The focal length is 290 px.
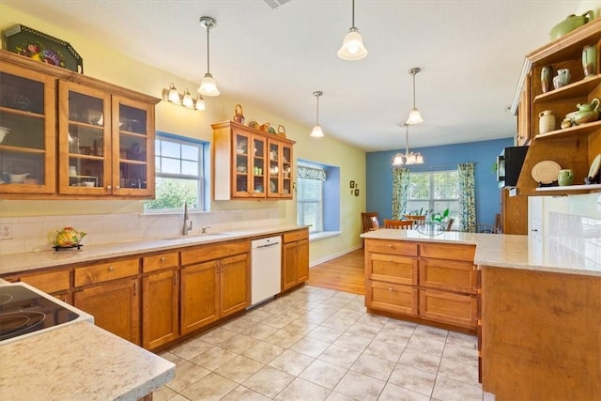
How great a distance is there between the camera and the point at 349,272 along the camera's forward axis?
16.7ft

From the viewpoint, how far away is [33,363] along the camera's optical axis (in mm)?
711

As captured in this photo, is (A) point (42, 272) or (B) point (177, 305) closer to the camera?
(A) point (42, 272)

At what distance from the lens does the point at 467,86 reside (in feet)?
11.2

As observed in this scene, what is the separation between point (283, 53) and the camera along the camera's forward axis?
2.62 m

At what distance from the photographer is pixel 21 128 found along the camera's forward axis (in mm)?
1899

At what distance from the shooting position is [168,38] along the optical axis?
2.38 metres

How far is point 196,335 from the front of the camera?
272cm

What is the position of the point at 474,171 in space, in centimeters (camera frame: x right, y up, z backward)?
(384, 64, -640)

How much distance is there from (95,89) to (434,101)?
3794mm

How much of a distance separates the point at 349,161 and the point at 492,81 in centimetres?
384

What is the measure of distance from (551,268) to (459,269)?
1159 mm

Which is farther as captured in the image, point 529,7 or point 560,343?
point 529,7

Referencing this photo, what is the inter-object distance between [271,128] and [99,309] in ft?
9.51

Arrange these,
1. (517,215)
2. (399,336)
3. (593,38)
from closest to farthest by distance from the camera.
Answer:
(593,38) < (399,336) < (517,215)

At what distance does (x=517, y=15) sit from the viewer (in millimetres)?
2102

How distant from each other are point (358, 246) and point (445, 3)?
602 centimetres

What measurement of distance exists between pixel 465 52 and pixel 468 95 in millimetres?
1244

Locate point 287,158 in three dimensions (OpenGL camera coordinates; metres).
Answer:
(-0.19, 0.64, -4.39)

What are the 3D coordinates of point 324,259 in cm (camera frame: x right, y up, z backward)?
(49, -121, -592)

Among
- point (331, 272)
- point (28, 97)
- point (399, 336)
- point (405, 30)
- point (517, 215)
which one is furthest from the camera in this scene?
point (331, 272)

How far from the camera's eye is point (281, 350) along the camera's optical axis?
8.09 ft

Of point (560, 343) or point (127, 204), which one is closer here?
point (560, 343)
